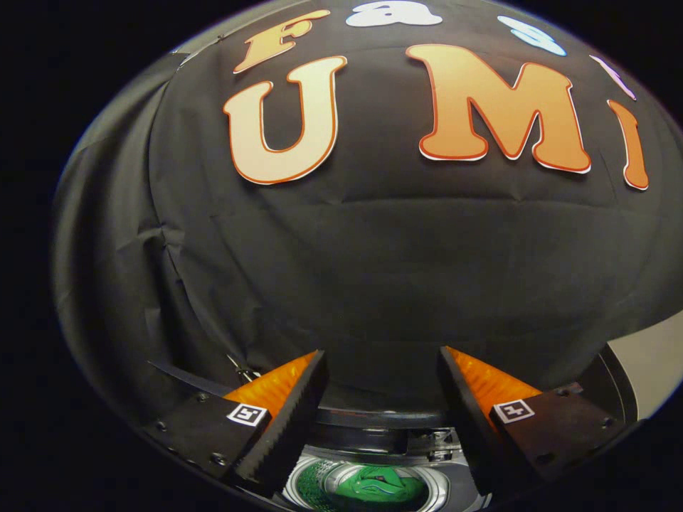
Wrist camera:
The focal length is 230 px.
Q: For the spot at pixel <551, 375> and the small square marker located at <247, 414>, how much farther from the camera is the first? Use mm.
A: 334
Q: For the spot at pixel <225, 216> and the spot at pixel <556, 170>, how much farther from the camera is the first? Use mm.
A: 281
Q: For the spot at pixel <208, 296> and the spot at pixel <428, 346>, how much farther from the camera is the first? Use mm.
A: 158
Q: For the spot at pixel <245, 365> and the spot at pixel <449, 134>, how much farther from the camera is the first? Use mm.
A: 439
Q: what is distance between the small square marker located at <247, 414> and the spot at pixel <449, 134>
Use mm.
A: 458
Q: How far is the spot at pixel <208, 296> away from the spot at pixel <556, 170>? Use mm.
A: 949
